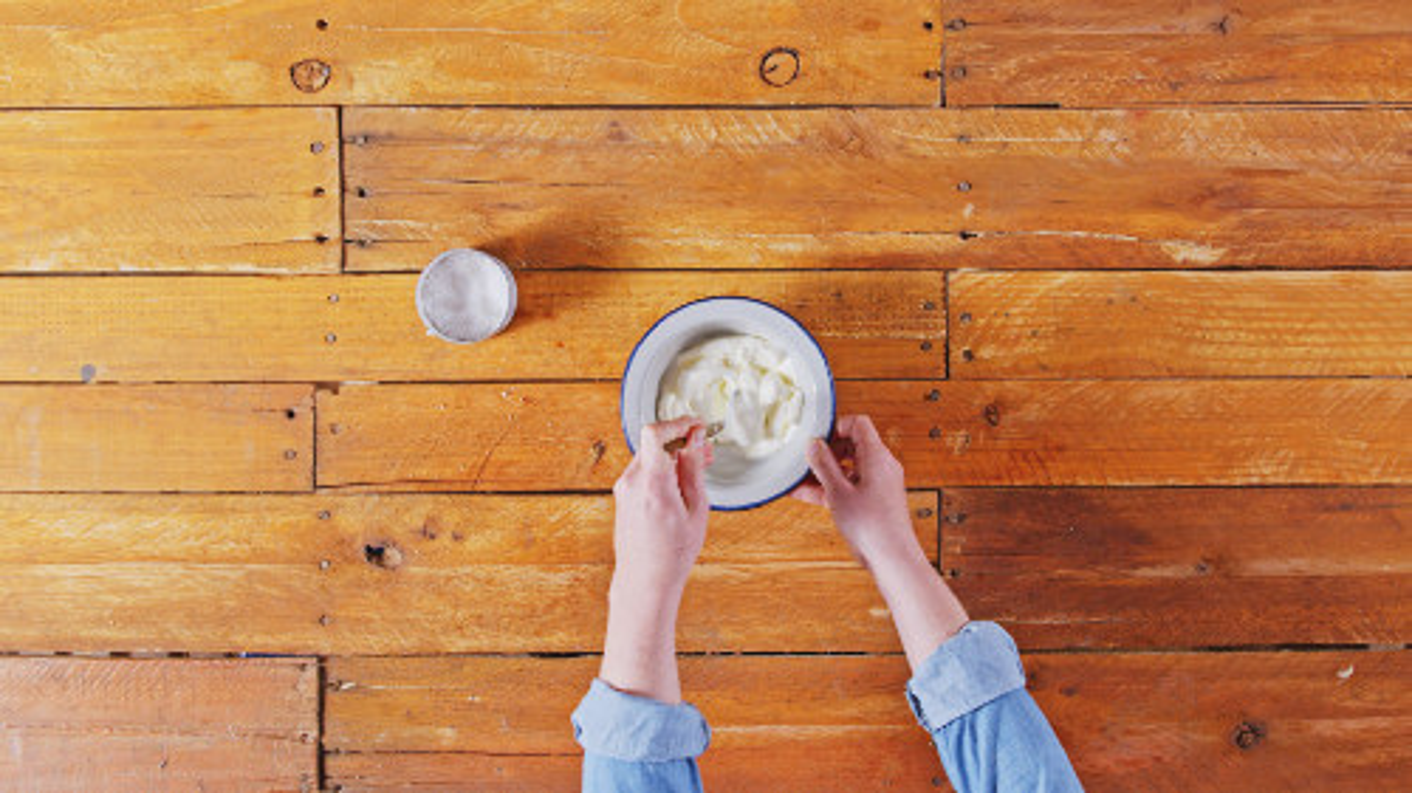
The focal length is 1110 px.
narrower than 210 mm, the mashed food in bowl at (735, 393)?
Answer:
yes
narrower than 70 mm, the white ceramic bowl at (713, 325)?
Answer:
no
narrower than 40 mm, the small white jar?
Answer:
no
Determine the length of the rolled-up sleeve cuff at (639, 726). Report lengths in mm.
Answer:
96 mm
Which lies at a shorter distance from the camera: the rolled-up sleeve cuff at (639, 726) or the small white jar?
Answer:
the rolled-up sleeve cuff
